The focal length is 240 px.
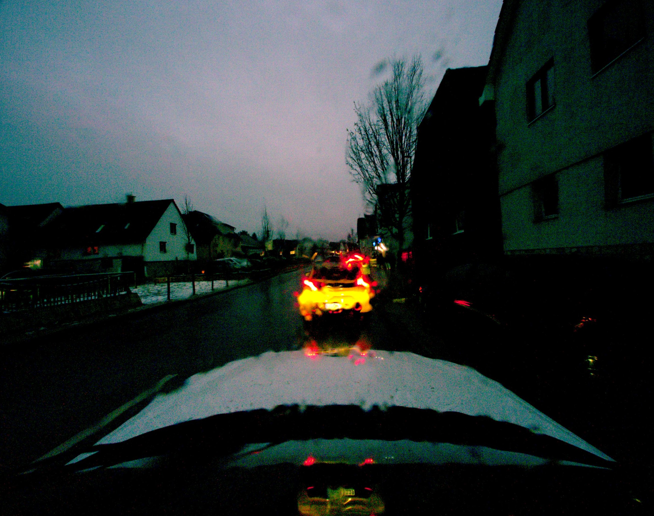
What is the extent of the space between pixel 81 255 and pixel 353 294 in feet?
117

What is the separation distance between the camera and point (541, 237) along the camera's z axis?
6.90m

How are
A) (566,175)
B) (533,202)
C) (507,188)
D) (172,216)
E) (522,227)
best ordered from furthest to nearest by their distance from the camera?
1. (172,216)
2. (507,188)
3. (522,227)
4. (533,202)
5. (566,175)

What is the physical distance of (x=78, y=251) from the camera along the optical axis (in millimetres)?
27452

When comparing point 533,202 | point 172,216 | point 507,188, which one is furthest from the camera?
point 172,216

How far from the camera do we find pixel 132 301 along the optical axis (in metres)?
7.51

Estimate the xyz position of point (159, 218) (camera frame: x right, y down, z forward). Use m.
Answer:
(-20.20, -4.44, 28.74)

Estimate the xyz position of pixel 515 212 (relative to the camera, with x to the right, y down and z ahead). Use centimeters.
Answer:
(594, -139, 790)

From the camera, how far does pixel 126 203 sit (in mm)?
30943

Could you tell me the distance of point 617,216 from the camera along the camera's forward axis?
193 inches

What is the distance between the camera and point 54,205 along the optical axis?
30.4m

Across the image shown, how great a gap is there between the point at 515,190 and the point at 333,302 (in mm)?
6941

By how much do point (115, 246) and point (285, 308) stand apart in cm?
2971

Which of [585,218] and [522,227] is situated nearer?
[585,218]

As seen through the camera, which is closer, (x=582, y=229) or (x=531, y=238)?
(x=582, y=229)

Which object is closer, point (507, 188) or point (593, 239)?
point (593, 239)

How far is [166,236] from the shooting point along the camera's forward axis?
29637mm

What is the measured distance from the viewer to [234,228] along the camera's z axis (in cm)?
5791

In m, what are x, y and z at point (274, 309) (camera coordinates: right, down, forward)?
(-1.76, 1.61, 7.59)

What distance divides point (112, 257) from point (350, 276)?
32615mm

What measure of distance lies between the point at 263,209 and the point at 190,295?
15.2 meters

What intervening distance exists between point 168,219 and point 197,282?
61.9 ft

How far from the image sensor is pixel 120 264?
77.2 ft
